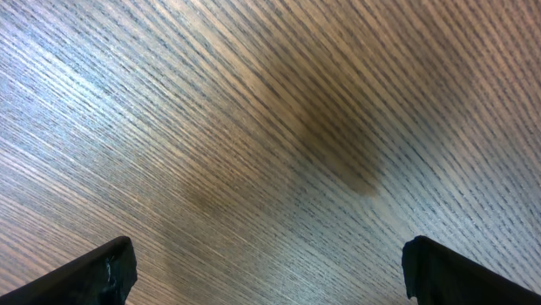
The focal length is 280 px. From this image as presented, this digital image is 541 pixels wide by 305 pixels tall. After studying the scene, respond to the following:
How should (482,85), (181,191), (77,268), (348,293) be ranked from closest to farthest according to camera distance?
1. (77,268)
2. (482,85)
3. (181,191)
4. (348,293)

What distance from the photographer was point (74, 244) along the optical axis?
12.9 centimetres

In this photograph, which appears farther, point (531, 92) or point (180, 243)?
point (180, 243)

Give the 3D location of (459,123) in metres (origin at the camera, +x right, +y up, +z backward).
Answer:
(0.066, 0.010, -0.097)

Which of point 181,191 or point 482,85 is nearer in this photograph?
point 482,85

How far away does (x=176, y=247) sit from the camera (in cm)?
12.7

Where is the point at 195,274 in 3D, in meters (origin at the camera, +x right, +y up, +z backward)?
(-0.035, -0.058, -0.134)

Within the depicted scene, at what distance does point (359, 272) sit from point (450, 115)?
0.256 ft

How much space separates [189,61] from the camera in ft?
0.30

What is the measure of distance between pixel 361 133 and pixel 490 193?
59 mm

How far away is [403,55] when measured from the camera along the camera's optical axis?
88 mm

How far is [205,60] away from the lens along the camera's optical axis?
0.09 meters

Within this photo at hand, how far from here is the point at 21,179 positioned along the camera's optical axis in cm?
11.5

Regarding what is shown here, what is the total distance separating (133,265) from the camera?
0.10 metres

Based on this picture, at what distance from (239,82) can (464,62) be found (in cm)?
7.3

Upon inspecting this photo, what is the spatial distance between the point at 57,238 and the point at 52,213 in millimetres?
14

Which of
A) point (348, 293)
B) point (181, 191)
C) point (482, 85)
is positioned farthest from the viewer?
point (348, 293)

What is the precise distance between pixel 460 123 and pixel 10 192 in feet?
0.58

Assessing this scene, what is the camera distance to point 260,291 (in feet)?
0.45

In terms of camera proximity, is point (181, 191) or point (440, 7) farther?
point (181, 191)

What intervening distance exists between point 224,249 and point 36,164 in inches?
3.27

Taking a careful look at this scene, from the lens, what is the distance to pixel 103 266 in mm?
78

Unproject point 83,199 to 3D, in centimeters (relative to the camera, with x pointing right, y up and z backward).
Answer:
(-7.8, -1.9, -11.8)
